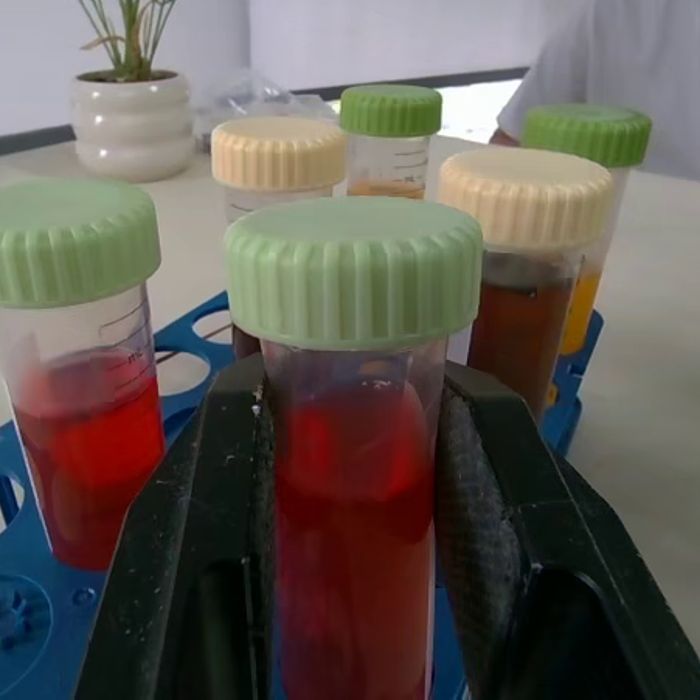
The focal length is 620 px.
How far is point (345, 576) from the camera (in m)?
0.08
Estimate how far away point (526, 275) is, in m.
0.12
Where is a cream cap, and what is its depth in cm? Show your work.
Pixel: (534, 199)
Edge pixels: (438, 192), (609, 206)
Size in pixels = √((609 - 438)² + (206 - 192)²) = 172 px
Real size ≈ 3.3 cm
Depth = focal length × real size / size in pixels = 620 × 3.3 / 172 = 11.9 cm
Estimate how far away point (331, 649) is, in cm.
8.8
